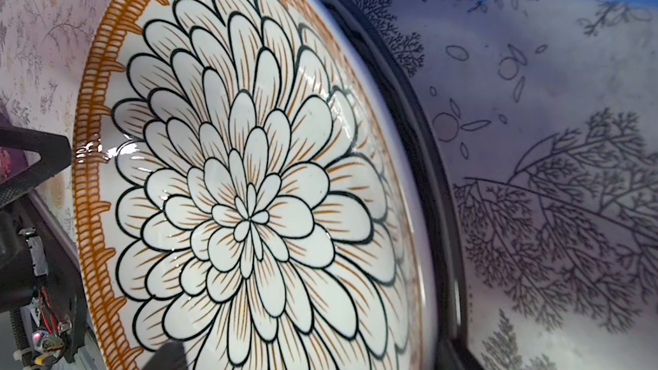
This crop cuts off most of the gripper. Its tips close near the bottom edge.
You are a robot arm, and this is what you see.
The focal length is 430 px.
Prompt: What's the camera depth reading for the petal-patterned plate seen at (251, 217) (meters)? No need to be exact. Number only.
Response: 0.18

Prompt: Give the horizontal offset in the image from the fingertips to the petal-patterned plate. Answer in meters. No need to be exact.
Response: left 0.02

